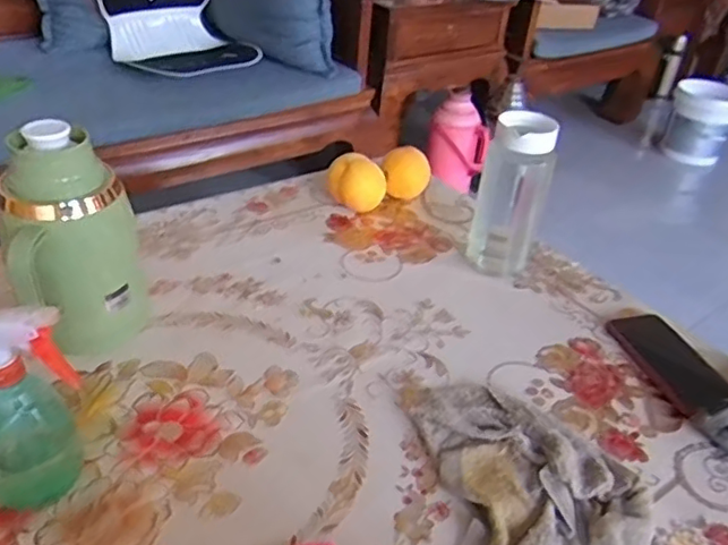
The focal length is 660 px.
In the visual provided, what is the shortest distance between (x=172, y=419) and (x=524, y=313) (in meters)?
0.449

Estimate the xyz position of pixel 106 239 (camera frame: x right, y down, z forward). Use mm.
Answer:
(-267, -33, 693)

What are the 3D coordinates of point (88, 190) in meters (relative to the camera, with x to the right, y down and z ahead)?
(-0.271, -0.080, 0.659)

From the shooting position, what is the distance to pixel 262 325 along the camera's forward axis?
2.532ft

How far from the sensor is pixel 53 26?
1.749 metres

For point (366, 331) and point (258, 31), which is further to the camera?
point (258, 31)

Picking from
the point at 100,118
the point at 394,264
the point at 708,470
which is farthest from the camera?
the point at 100,118

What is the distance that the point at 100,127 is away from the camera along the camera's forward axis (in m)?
1.695

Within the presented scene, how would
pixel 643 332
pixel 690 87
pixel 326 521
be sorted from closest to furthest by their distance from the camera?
1. pixel 326 521
2. pixel 643 332
3. pixel 690 87

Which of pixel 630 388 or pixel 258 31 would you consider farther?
pixel 258 31

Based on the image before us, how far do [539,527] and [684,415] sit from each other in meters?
0.261

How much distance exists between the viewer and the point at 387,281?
2.837 feet

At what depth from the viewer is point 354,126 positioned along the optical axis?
188.7 cm

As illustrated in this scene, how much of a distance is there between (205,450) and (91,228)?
0.251 meters

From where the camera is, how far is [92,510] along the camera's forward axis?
1.807 feet

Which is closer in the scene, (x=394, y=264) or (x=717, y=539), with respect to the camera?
(x=717, y=539)

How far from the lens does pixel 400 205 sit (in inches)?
41.36

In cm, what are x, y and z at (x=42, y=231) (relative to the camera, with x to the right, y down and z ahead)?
(-29.8, -3.7, 61.9)

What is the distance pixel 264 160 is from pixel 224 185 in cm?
11.6

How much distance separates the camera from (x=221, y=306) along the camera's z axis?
79.6cm

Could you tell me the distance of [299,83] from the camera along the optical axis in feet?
5.873

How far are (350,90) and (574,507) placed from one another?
1.452 metres

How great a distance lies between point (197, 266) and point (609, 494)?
561 mm
